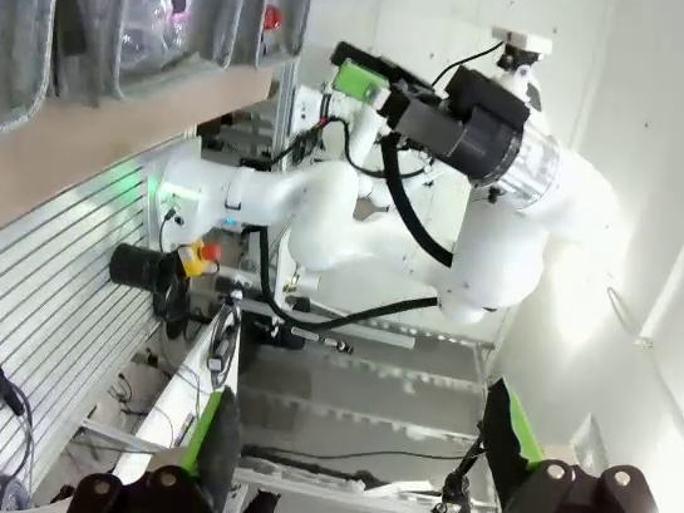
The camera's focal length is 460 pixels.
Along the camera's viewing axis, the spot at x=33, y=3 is 214 mm out.
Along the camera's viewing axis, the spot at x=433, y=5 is 3145 mm out.
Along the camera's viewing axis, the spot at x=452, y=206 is 3702 mm out.
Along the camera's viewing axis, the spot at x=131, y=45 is 386 mm out.
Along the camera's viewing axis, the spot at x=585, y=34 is 2981 mm out.
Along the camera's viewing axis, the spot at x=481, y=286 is 475 mm out.
